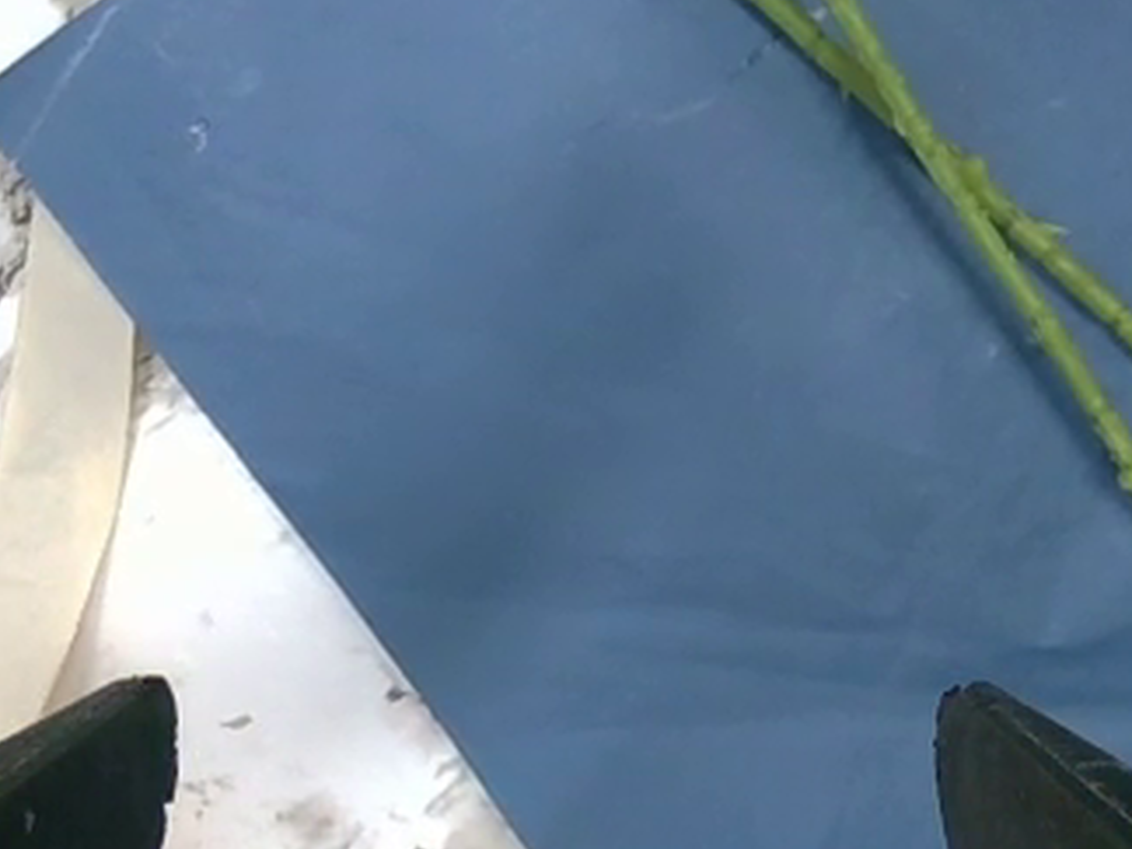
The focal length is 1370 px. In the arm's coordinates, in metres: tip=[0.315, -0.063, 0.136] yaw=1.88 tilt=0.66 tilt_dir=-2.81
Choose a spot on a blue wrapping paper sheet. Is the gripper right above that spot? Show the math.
Blue wrapping paper sheet: pixel (602, 347)
Spot straight below the gripper: (589, 505)
Gap right in the picture ~ 0.002 m
Gap up in the picture ~ 0.030 m
Picture right, in the arm's axes = (cos(yaw), sin(yaw)) = (cos(1.88), sin(1.88)) = (-0.304, 0.953)
Picture up, in the arm's axes = (-sin(yaw), cos(yaw)) = (-0.953, -0.304)
Move = gap right * picture right + gap up * picture up = 0.002 * (-0.304, 0.953) + 0.030 * (-0.953, -0.304) = (-0.029, -0.007) m
New position = tip + move = (0.315, -0.063) + (-0.029, -0.007) = (0.286, -0.070) m
Distance to move = sqrt((-0.029)**2 + (-0.007)**2) = 0.030 m
Lined up (within 0.02 m)? 0.030 >= 0.02, so no
